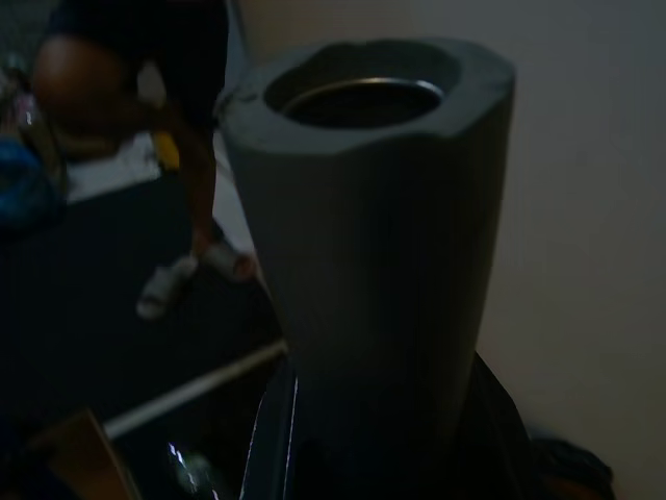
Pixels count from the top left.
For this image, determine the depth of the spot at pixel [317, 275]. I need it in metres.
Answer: 0.054m
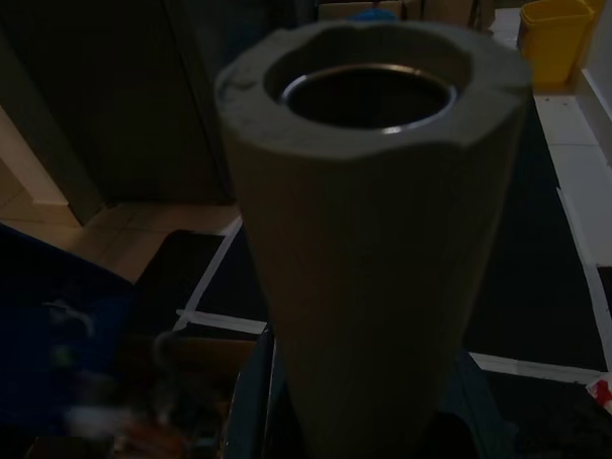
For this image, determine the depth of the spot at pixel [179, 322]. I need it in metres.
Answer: 0.992m
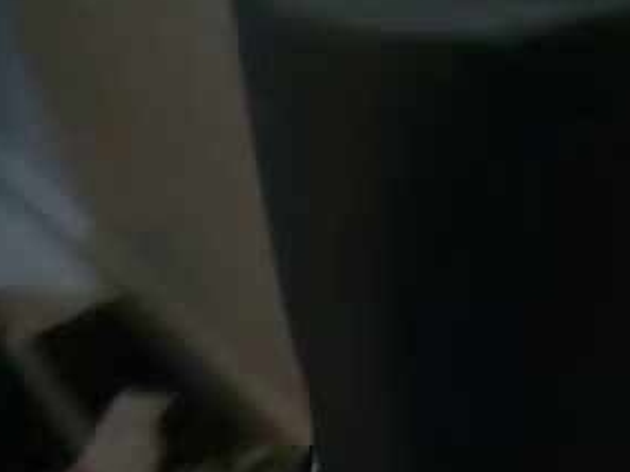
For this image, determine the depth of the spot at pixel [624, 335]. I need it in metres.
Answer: 0.055m
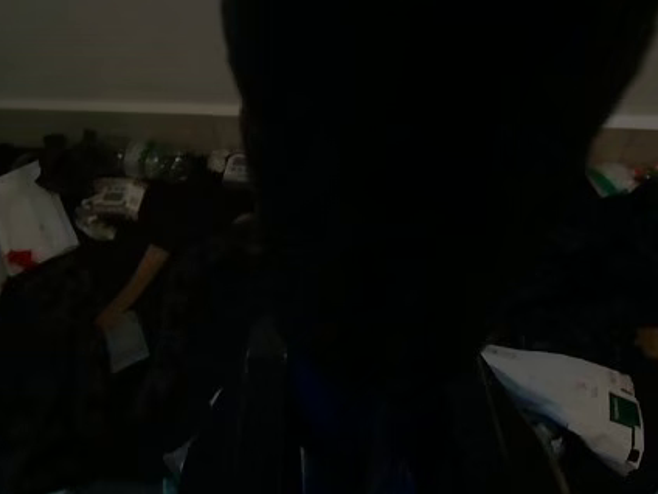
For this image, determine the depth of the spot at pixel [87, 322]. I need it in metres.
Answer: 0.776m
